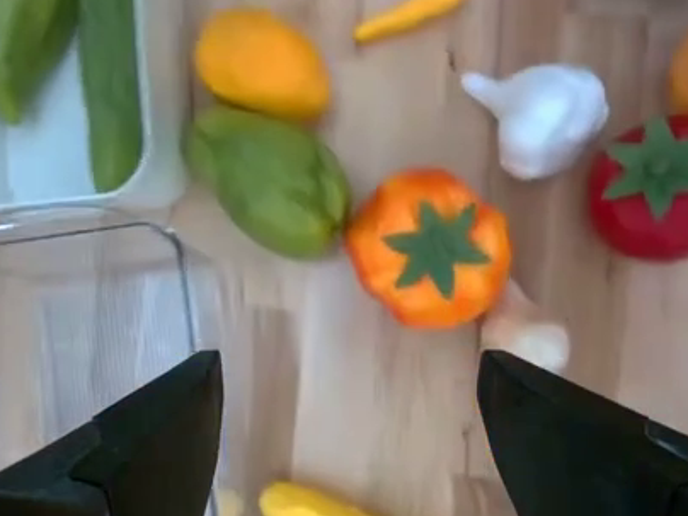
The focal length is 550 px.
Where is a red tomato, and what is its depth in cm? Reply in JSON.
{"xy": [666, 193], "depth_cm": 23.9}
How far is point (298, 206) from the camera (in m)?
0.266
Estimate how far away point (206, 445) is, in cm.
9.4
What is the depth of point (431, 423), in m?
0.314
